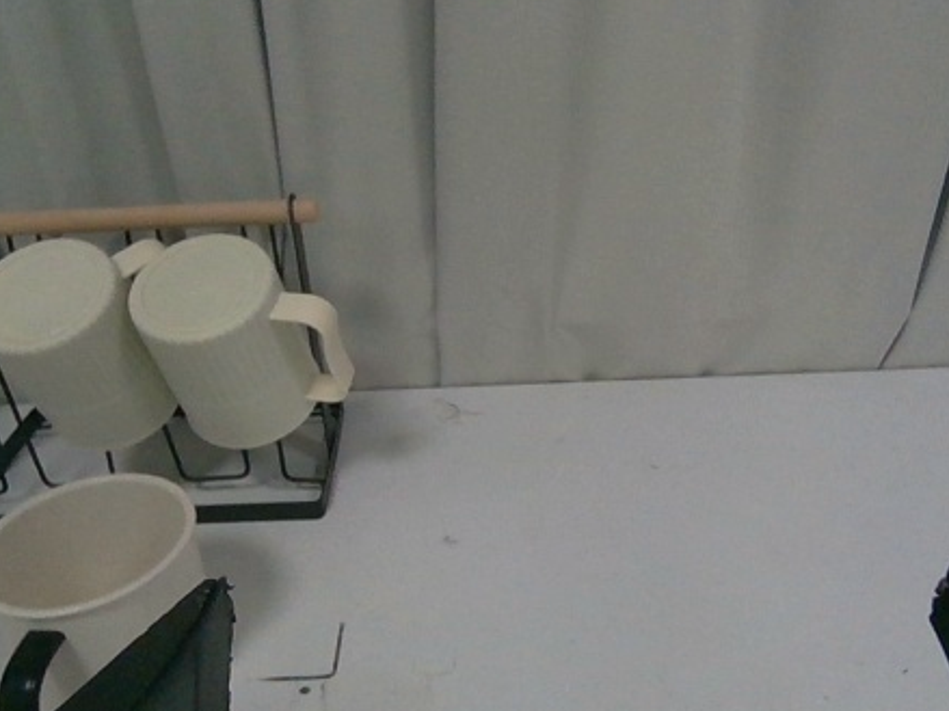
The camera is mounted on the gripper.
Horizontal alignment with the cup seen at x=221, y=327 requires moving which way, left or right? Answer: Left.
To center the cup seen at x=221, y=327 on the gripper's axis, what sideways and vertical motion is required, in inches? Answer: 5.3 inches left, then 4.5 inches down.
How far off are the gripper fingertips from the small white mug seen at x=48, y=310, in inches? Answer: ~15.6 inches.
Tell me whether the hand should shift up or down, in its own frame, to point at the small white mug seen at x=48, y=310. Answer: Down.
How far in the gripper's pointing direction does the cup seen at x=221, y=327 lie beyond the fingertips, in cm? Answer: ~30.3 centimetres.
